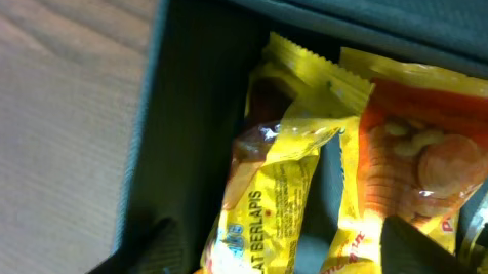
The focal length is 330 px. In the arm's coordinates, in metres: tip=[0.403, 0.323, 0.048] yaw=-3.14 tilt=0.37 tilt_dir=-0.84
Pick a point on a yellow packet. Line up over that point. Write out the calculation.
Yellow packet: pixel (258, 214)
Going straight down, the gripper lands at: (292, 210)
Error right in the image: about -0.011 m
Error up in the image: about -0.001 m
Image right, in the arm's axes = (cos(yaw), sin(yaw)) = (cos(-3.14), sin(-3.14)) = (-1.000, -0.002)
Image up, in the arm's axes = (-sin(yaw), cos(yaw)) = (0.002, -1.000)
Move = error right * image right + error up * image up = -0.011 * (-1.000, -0.002) + (-0.001) * (0.002, -1.000) = (0.011, 0.001) m
Goal = tip + move = (0.403, 0.323) + (0.011, 0.001) = (0.414, 0.324) m
Distance to move = sqrt(0.011^2 + 0.001^2) = 0.011 m
Already lined up (within 0.02 m)? 0.011 < 0.02, so yes
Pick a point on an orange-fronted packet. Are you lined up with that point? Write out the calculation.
Orange-fronted packet: pixel (434, 163)
Going straight down, the gripper lands at: (292, 210)
Error right in the image: about 0.044 m
Error up in the image: about 0.020 m
Image right, in the arm's axes = (cos(yaw), sin(yaw)) = (cos(-3.14), sin(-3.14)) = (-1.000, -0.002)
Image up, in the arm's axes = (-sin(yaw), cos(yaw)) = (0.002, -1.000)
Move = error right * image right + error up * image up = 0.044 * (-1.000, -0.002) + 0.020 * (0.002, -1.000) = (-0.044, -0.020) m
Goal = tip + move = (0.403, 0.323) + (-0.044, -0.020) = (0.359, 0.303) m
Distance to move = sqrt((-0.044)^2 + (-0.020)^2) = 0.048 m
Lined up (within 0.02 m)? 0.048 >= 0.02, so no
